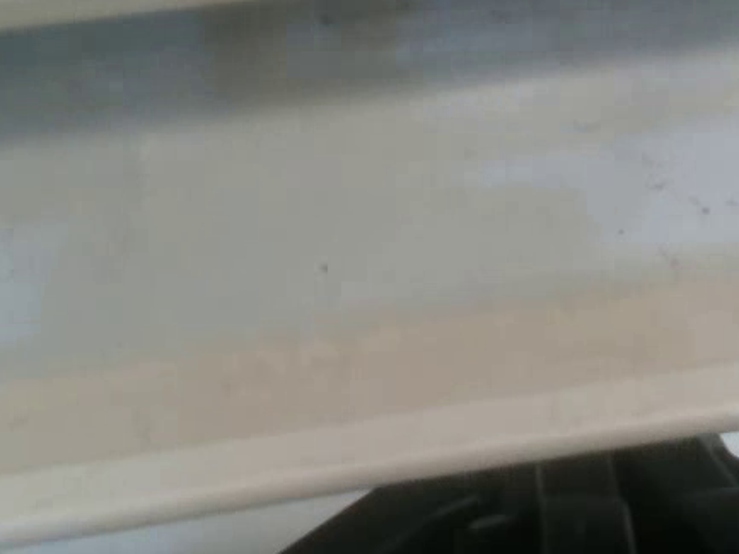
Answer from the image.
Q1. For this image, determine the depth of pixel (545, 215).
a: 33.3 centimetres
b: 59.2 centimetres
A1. a

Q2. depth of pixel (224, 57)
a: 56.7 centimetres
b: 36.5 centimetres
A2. b

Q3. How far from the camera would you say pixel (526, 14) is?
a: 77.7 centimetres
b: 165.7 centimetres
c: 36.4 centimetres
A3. c

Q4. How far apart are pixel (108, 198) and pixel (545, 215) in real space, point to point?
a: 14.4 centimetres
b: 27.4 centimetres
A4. a

